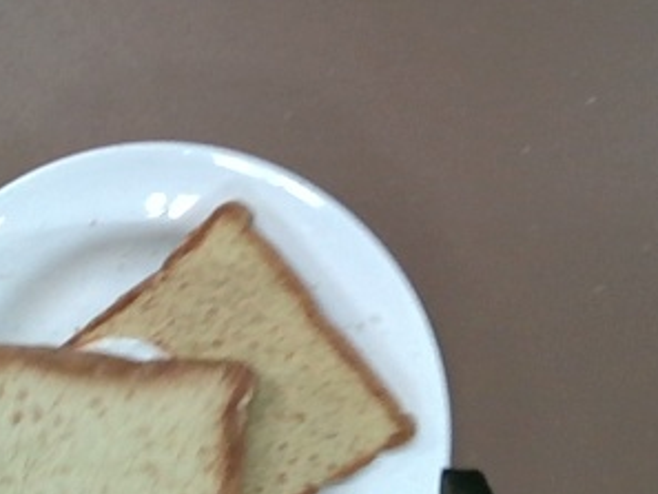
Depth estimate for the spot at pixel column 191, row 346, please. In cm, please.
33.6 centimetres.
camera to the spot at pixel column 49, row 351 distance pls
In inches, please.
Around 12.0 inches.
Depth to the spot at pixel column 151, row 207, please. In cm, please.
It's about 33.9 centimetres away.
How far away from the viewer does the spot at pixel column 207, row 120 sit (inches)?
Depth: 14.5 inches.
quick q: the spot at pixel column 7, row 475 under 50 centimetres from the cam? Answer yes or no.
yes
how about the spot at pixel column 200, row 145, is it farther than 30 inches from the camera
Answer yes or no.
no
